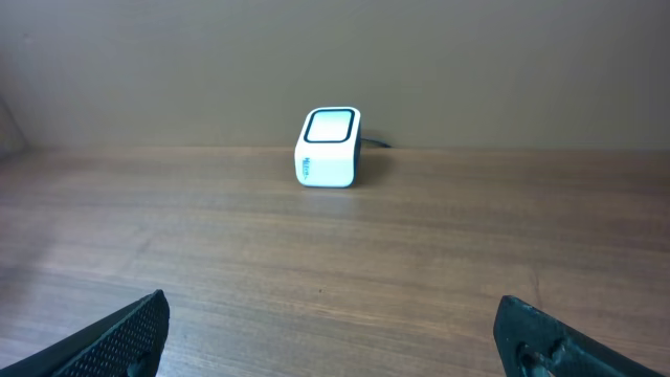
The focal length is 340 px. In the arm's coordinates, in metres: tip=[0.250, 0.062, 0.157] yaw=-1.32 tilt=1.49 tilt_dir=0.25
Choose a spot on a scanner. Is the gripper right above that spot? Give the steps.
Scanner: pixel (330, 147)
Spot straight below the gripper: below the image
Gap right in the image: about -0.015 m
Gap up in the image: about 0.402 m
Image right, in the arm's axes = (cos(yaw), sin(yaw)) = (cos(-1.32), sin(-1.32)) = (0.248, -0.969)
Image up, in the arm's axes = (-sin(yaw), cos(yaw)) = (0.969, 0.248)
Move = gap right * image right + gap up * image up = -0.015 * (0.248, -0.969) + 0.402 * (0.969, 0.248) = (0.386, 0.114) m
Goal = tip + move = (0.250, 0.062) + (0.386, 0.114) = (0.636, 0.176) m
Distance to move = sqrt(0.386^2 + 0.114^2) = 0.402 m
Lined up (within 0.02 m)? 0.402 >= 0.02, so no
